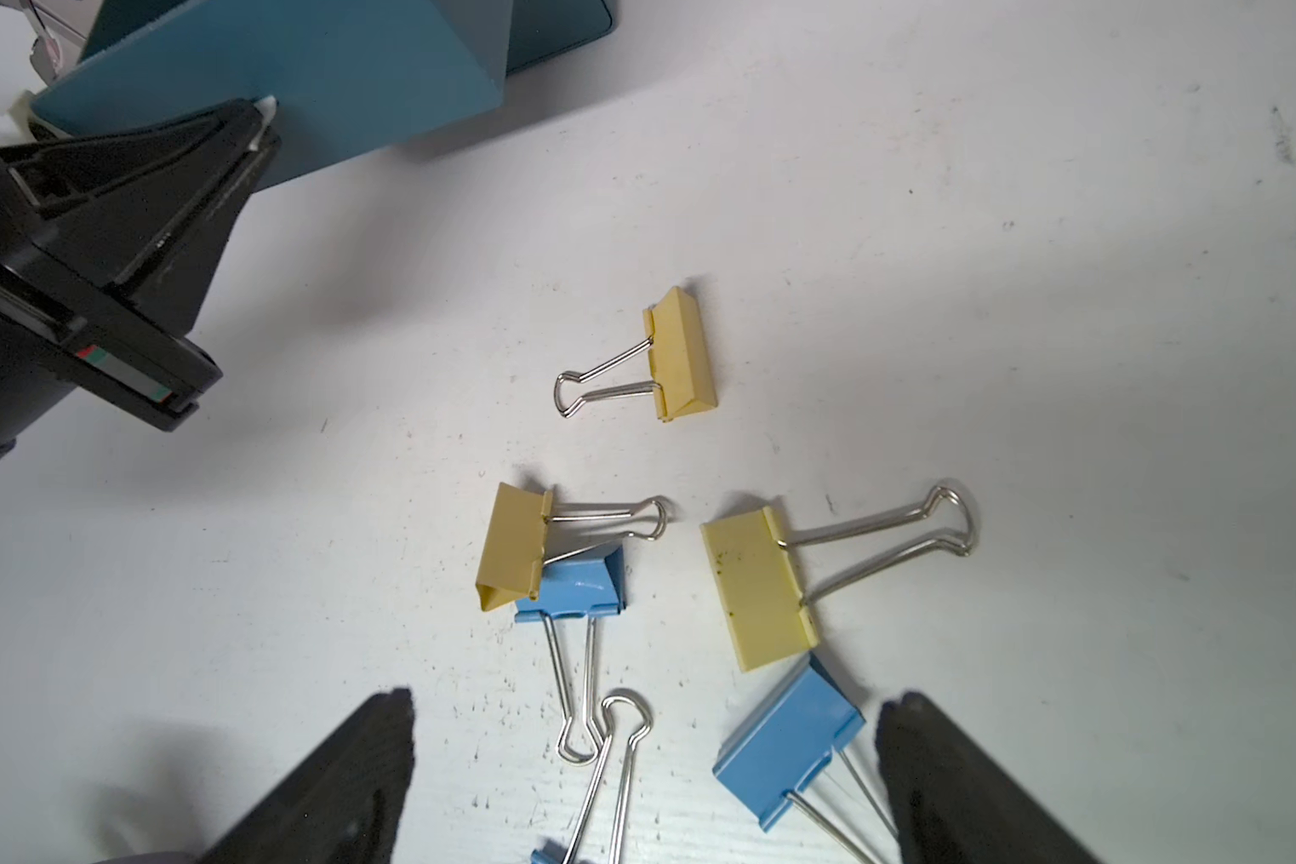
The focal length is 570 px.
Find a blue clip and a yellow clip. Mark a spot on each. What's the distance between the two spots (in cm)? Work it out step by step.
Blue clip: at (805, 723), depth ≈ 20.0 cm
Yellow clip: at (675, 337), depth ≈ 25.5 cm
Difference across the image ≈ 13.7 cm
Depth difference = 25.5 − 20.0 = 5.5 cm
Total distance = √(difference across the image² + depth difference²) = √(13.7² + 5.5²) = 14.8 cm
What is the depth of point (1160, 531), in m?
0.19
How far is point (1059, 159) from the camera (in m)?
0.22
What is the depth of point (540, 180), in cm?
32.7
